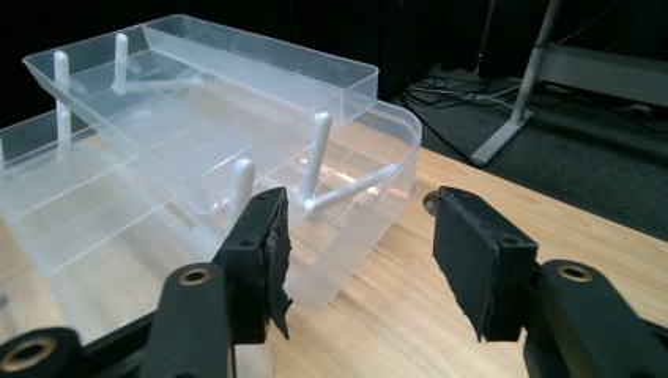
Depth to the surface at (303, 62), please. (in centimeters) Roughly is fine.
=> I'd say 28 centimeters.
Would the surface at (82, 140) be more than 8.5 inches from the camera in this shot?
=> yep
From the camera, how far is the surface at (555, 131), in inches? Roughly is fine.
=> Maybe 61 inches.
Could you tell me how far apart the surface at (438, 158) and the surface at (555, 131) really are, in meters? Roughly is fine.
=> Approximately 1.40 meters.
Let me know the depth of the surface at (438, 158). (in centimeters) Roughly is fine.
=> 47 centimeters from the camera.
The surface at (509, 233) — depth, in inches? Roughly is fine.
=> Its depth is about 3 inches.
